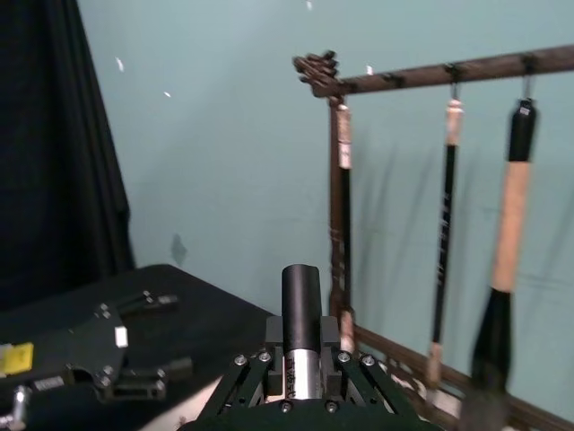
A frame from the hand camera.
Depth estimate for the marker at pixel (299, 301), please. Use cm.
16.5cm
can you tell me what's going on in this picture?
a gripper is holding a black and silver cylinder in front of a dark wooden rack with brushes hanging from it, with a pale blue-green wall behind and a black-covered surface and some black equipment on the left.
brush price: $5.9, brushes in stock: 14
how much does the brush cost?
the brush costs $5.9.
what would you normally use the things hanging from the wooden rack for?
they look like brushes, which are normally used for painting or calligraphy.
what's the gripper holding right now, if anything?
it's holding an upright cylinder with a black top and a silver lower part, which looks like a marker.
